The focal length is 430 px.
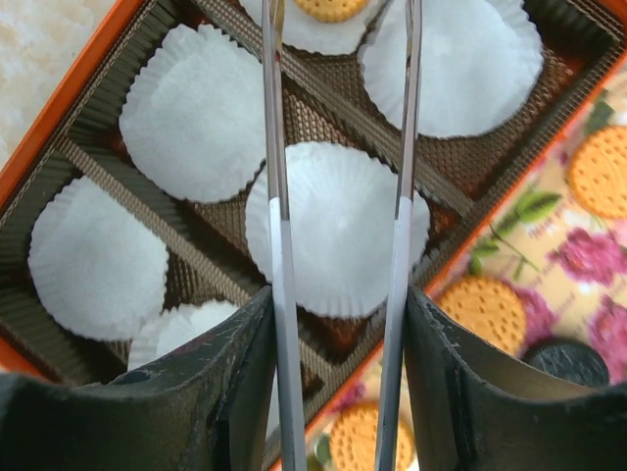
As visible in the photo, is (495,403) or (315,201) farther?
(315,201)

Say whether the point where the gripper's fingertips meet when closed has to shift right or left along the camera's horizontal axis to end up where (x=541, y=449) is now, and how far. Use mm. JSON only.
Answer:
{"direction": "right", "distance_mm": 16}

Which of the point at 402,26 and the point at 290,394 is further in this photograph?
the point at 402,26

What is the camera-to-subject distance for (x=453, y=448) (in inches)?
2.93

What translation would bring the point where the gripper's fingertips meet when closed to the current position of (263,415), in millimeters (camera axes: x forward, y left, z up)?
(-35, 24, -26)

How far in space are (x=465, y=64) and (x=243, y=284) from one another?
16.7 centimetres

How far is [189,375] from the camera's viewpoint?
77mm

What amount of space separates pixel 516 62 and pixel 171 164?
0.663 feet

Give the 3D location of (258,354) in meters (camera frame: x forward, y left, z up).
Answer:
(0.106, 0.013, -0.029)

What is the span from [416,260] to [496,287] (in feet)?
0.147

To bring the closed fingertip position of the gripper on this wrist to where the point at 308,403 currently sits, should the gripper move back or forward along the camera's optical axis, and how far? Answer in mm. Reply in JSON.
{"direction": "forward", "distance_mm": 63}

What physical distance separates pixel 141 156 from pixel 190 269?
72 mm

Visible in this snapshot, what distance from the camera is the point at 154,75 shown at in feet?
0.813

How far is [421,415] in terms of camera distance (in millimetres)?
106

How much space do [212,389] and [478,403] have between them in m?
0.044

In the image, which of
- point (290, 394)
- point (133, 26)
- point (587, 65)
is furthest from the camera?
point (133, 26)

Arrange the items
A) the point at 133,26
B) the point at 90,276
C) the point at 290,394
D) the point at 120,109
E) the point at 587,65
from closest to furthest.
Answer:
1. the point at 290,394
2. the point at 587,65
3. the point at 133,26
4. the point at 120,109
5. the point at 90,276

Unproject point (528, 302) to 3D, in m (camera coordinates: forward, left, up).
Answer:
(0.224, -0.119, -0.037)

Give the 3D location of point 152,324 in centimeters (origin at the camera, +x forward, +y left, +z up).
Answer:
(25.5, 9.3, -5.2)

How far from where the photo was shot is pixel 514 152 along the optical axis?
22.0 centimetres

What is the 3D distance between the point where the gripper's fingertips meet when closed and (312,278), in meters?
0.096

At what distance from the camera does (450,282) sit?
0.230m

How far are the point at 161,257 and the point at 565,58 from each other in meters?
0.243

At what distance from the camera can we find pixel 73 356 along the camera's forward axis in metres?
0.258

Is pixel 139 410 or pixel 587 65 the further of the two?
pixel 587 65

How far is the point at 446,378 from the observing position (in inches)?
3.17

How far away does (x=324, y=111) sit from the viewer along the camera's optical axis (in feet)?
0.692
